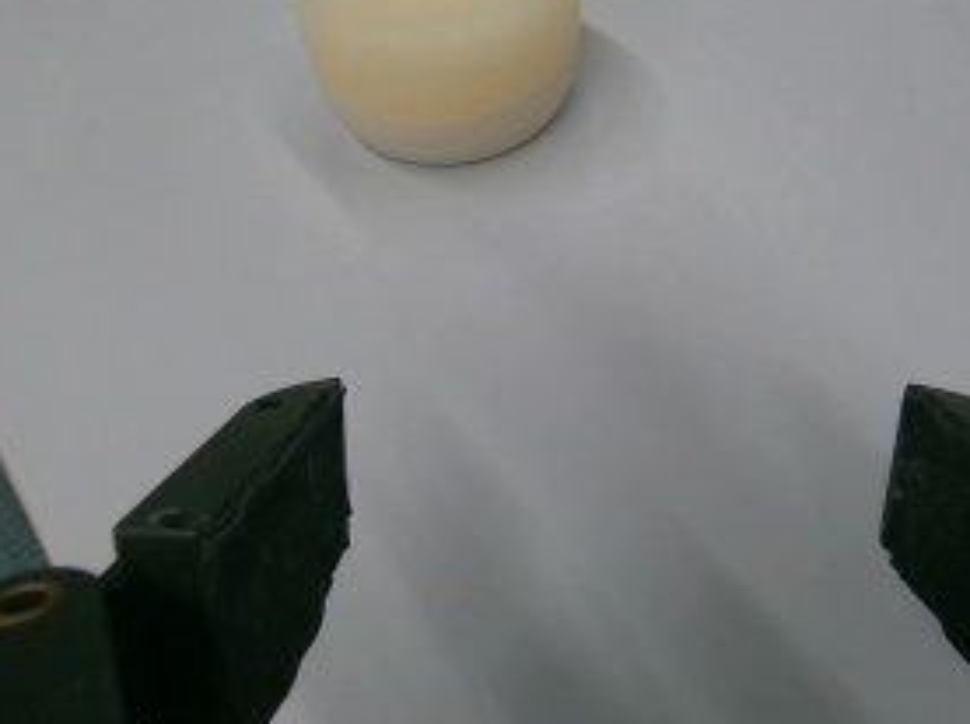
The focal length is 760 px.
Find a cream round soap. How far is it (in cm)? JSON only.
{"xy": [435, 26], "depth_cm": 15.9}
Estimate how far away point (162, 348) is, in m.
0.161
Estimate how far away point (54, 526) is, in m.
0.143
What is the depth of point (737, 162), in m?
0.174
